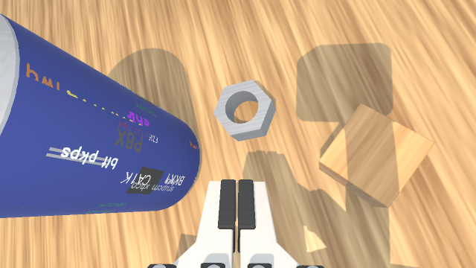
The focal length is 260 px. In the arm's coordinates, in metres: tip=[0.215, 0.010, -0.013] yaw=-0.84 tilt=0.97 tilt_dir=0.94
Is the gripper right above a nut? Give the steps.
Nut: at (237, 98)
Where the gripper would land if lowered straight down: (265, 196)
Offset right in the picture ≈ -0.015 m
Offset up in the picture ≈ 0.061 m
Picture right, in the arm's axes = (cos(yaw), sin(yaw)) = (cos(-0.84), sin(-0.84)) = (0.667, -0.745)
Picture up, in the arm's axes = (-sin(yaw), cos(yaw)) = (0.745, 0.667)
Move = offset right × picture right + offset up × picture up = -0.015 × (0.667, -0.745) + 0.061 × (0.745, 0.667) = (0.035, 0.052) m
Target = tip + move = (0.215, 0.010) + (0.035, 0.052) = (0.250, 0.062) m
Length of the move = √(0.035² + 0.052²) = 0.063 m
Lined up (within 0.02 m)? 0.063 ≥ 0.02, so no
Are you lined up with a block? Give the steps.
Block: at (374, 156)
Where the gripper would land if lowered straight down: (265, 196)
Offset right in the picture ≈ 0.056 m
Offset up in the picture ≈ 0.016 m
Picture right, in the arm's axes = (cos(yaw), sin(yaw)) = (cos(-0.84), sin(-0.84)) = (0.667, -0.745)
Picture up, in the arm's axes = (-sin(yaw), cos(yaw)) = (0.745, 0.667)
Move = offset right × picture right + offset up × picture up = 0.056 × (0.667, -0.745) + 0.016 × (0.745, 0.667) = (0.049, -0.031) m
Target = tip + move = (0.215, 0.010) + (0.049, -0.031) = (0.264, -0.021) m
Length of the move = √(0.049² + (-0.031)²) = 0.058 m
Lined up (within 0.02 m)? 0.058 ≥ 0.02, so no
